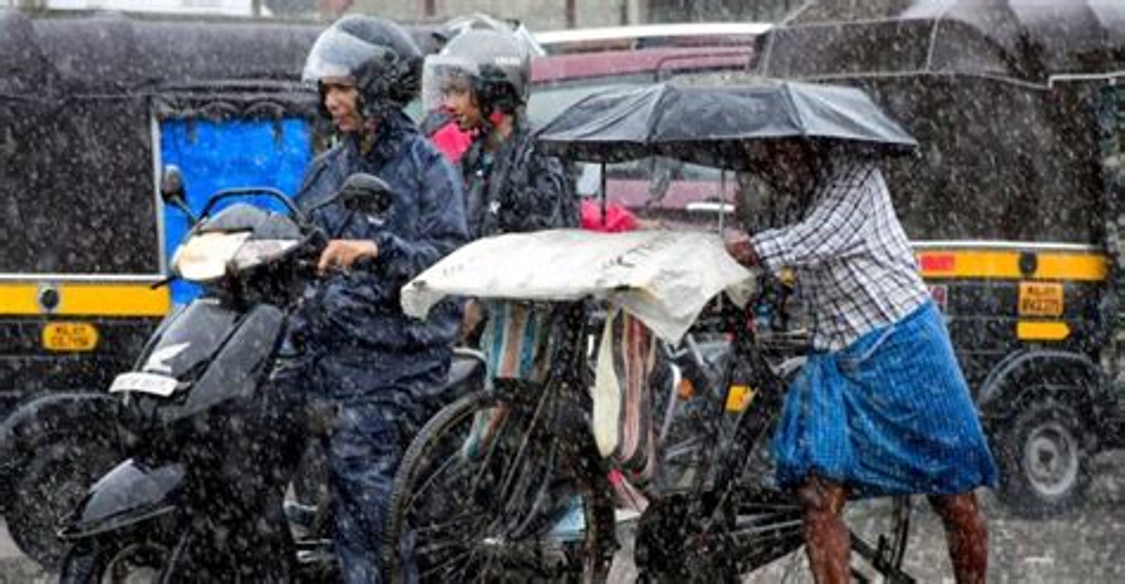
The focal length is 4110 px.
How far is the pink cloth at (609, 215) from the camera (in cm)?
1653.1
